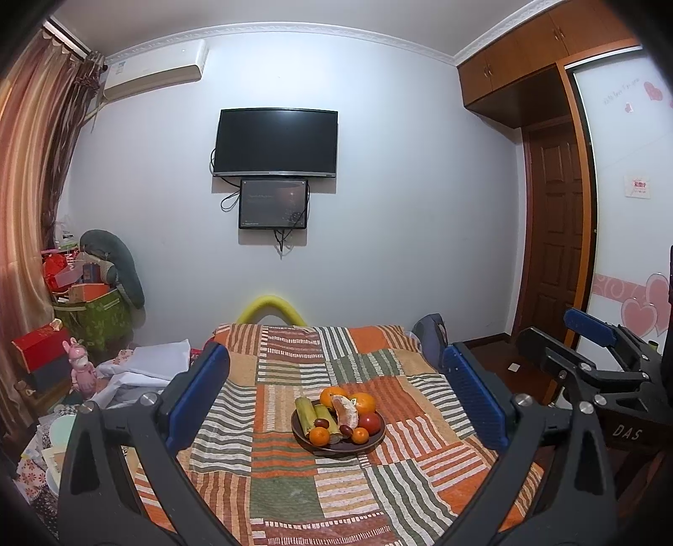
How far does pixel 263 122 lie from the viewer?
4.263ft

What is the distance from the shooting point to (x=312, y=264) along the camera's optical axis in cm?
157.8

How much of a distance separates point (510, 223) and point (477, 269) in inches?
22.13

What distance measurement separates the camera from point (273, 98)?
1.344 m

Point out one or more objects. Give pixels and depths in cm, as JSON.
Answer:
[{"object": "quilt-covered bed", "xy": [294, 491], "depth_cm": 29.6}, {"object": "fruit plate", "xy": [337, 448], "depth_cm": 39.7}]

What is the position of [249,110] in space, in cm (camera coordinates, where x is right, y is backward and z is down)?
(-52.9, -126.6, -95.9)

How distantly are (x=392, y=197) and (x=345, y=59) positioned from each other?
1.085 metres

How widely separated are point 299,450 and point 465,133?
2.190 metres

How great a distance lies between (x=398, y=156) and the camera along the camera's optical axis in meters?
1.575

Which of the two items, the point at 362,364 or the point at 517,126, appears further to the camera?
the point at 517,126

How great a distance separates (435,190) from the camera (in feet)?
5.477

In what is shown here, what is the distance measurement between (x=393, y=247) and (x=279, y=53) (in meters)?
1.596

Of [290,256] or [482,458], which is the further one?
[290,256]

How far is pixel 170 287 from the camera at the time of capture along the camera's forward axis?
1.399 metres

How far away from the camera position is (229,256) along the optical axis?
1461 millimetres

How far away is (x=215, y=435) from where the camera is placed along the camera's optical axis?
381 mm

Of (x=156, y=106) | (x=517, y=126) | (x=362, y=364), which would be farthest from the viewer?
(x=517, y=126)

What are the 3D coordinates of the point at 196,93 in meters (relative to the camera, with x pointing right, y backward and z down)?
(-0.934, -1.219, -1.177)
